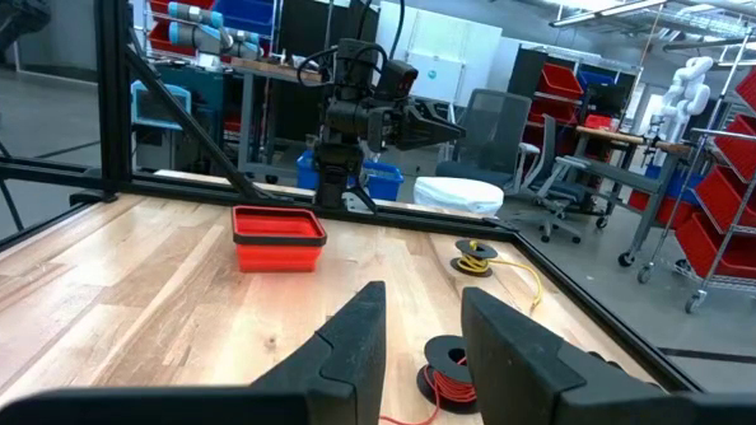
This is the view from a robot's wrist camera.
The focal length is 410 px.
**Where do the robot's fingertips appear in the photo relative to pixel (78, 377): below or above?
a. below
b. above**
b

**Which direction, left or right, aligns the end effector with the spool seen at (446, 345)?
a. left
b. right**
b

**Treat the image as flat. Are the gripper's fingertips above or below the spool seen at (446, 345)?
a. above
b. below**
a

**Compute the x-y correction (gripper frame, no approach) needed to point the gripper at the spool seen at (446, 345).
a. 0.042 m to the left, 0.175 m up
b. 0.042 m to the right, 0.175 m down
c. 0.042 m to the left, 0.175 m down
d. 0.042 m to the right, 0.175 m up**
b

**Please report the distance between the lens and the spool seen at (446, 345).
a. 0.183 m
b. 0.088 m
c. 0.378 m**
c

